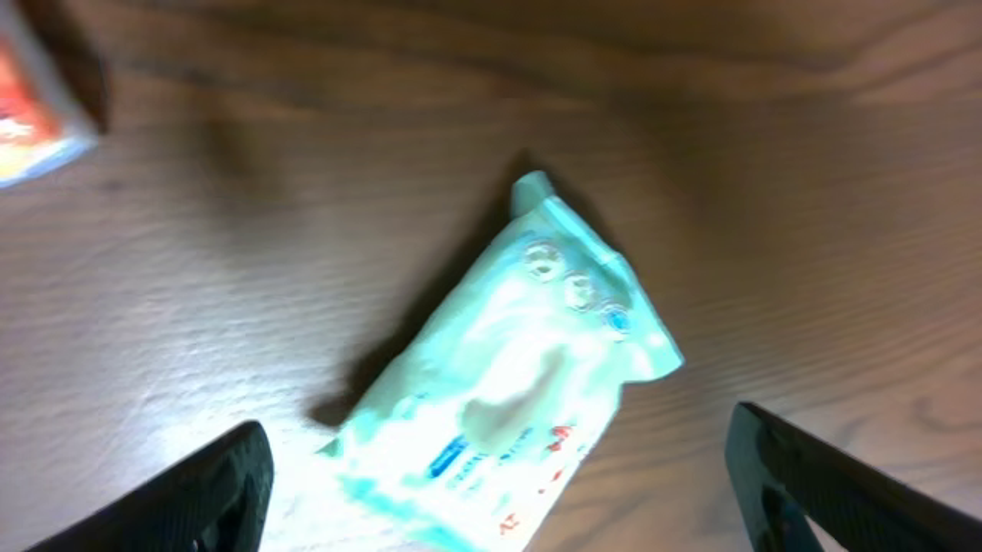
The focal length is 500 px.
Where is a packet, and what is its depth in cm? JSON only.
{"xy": [468, 434], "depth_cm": 15.8}
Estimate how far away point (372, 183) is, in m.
0.166
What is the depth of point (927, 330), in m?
0.297
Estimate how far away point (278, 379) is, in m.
0.169
